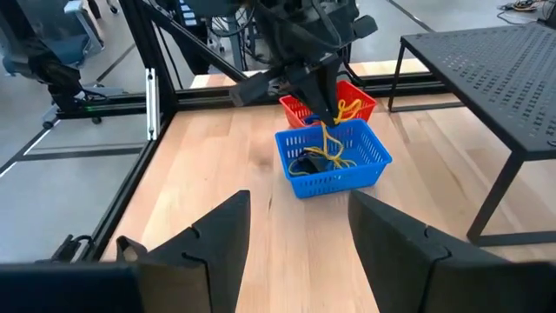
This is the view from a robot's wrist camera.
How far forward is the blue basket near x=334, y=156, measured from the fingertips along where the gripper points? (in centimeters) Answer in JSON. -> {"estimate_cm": 33}
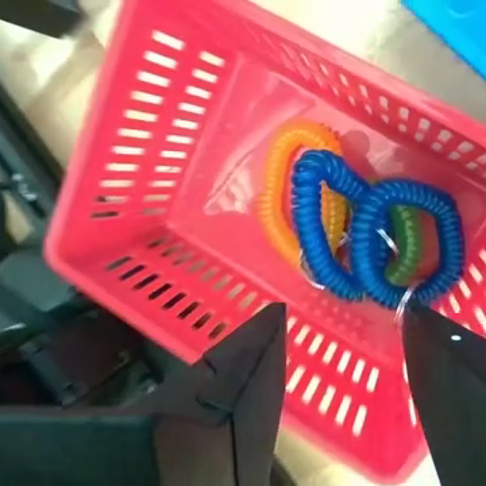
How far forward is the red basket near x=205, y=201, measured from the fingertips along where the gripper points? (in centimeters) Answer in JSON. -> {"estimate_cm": 10}
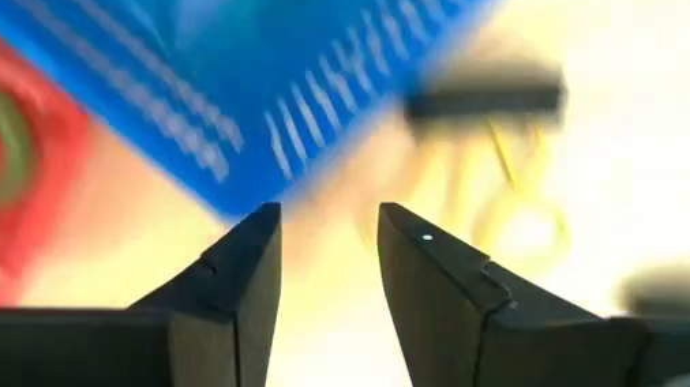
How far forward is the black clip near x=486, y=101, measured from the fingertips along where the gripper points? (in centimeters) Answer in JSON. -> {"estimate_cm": 7}
